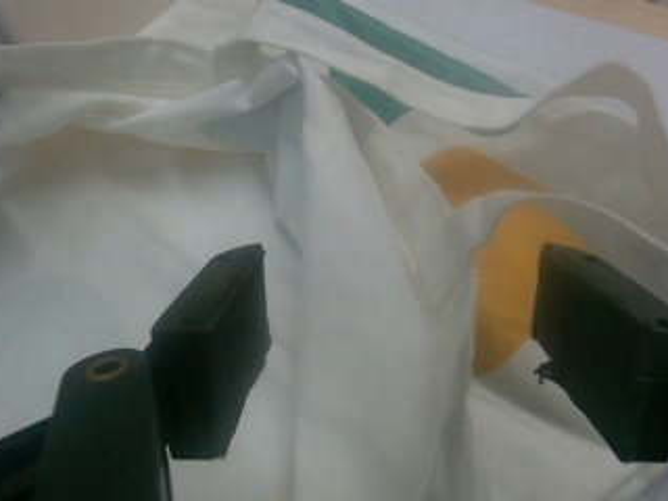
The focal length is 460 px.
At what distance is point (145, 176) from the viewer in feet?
0.88

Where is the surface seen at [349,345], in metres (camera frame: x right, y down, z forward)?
(0.005, 0.031, 0.148)

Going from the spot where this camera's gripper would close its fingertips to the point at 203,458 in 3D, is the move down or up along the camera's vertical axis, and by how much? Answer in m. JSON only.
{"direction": "down", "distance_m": 0.028}

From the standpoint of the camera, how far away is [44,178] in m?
0.28

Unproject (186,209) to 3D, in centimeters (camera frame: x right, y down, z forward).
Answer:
(-7.9, -2.2, 25.1)

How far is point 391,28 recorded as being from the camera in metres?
0.28

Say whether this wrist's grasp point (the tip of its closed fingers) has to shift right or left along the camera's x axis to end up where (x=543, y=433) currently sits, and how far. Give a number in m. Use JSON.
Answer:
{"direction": "right", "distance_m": 0.054}

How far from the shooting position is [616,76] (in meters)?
0.17

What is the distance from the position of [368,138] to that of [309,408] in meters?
0.12

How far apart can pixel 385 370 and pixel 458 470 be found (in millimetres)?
36

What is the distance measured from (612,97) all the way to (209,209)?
0.20 metres

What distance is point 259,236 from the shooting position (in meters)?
0.23

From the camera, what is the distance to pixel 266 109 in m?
0.22

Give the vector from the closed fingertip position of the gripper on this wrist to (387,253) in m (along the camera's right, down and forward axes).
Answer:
(0.003, -0.005, 0.047)

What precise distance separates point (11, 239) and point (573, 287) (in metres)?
0.28

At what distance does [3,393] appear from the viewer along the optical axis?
19.6 centimetres

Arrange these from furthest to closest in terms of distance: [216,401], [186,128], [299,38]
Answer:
1. [186,128]
2. [299,38]
3. [216,401]

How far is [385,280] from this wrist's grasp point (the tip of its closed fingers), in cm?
4.2

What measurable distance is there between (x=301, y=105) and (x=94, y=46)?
11.7 centimetres

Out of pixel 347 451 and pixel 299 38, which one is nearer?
pixel 347 451

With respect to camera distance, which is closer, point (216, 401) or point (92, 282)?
point (216, 401)

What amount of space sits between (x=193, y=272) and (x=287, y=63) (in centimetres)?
10.7

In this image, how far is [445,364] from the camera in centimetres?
14.5

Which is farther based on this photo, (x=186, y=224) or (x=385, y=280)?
(x=186, y=224)

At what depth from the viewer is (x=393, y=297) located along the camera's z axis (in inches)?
5.96

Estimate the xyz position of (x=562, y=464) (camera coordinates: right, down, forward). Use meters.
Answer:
(0.072, 0.067, 0.138)

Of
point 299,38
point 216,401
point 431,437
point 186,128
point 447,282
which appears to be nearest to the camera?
point 216,401
